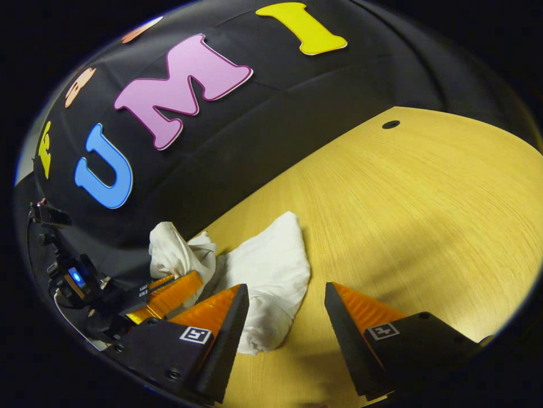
Estimate the distance from the camera to the surface at column 376, row 328.
5.6cm.
Is the surface at column 184, row 178 at less than 100cm from the camera? Write 1 for yes and 0 for no.
1
camera to the surface at column 216, row 298 distance pls
11.8cm.
Between the surface at column 376, row 328 and the surface at column 230, row 332, how far is it?
8.0cm.
Work out how far the surface at column 257, row 78 is from the camera's viewpoint.
39.0cm.
Which one is closer up, the surface at column 348, row 107 or the surface at column 230, row 332?
The surface at column 230, row 332.
For this image, is the surface at column 274, row 85 less than 90cm away from the camera? Write 1 for yes and 0 for no.
1
